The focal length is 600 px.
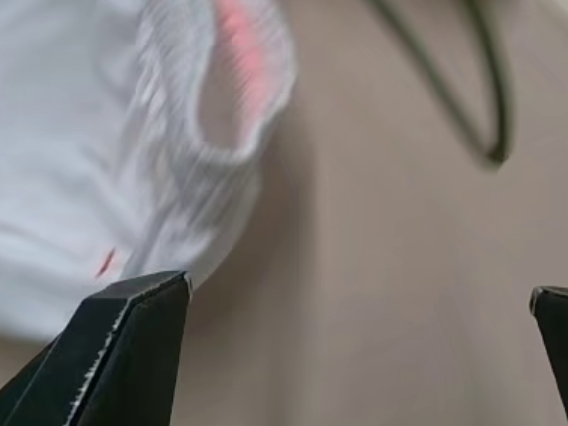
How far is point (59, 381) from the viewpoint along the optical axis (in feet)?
0.204

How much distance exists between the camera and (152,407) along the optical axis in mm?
78

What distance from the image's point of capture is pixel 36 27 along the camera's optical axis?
0.270 metres

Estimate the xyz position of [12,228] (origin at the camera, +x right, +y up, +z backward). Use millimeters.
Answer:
(-95, -6, -215)

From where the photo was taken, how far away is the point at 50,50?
264mm

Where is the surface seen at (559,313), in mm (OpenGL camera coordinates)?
(45, -16, -93)

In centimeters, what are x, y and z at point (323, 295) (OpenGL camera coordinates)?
(1.4, -2.9, -20.7)

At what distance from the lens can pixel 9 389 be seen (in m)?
0.063

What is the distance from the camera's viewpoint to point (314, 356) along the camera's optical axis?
7.70 inches

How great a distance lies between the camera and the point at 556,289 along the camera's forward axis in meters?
0.097

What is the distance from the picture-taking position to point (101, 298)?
77mm

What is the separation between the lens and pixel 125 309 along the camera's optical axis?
74mm
